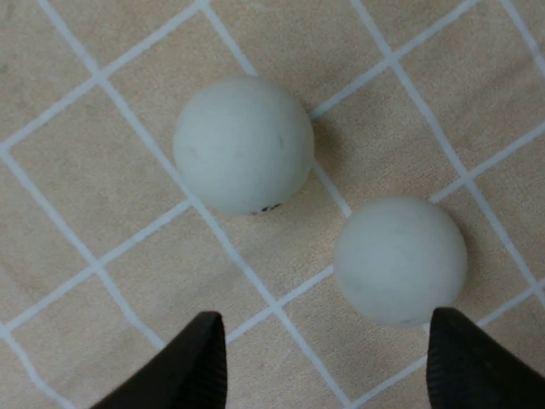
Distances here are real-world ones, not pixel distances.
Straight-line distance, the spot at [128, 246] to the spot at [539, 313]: 145 millimetres.
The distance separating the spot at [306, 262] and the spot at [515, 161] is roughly 78 millimetres.
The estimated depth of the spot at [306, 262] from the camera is 175 millimetres.
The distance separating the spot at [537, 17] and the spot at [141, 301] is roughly 159 millimetres.
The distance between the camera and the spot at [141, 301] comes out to 177 millimetres.
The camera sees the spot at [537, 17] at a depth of 160 millimetres.
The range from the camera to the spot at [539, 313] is 178 millimetres.
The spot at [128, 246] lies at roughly 175 millimetres from the camera.
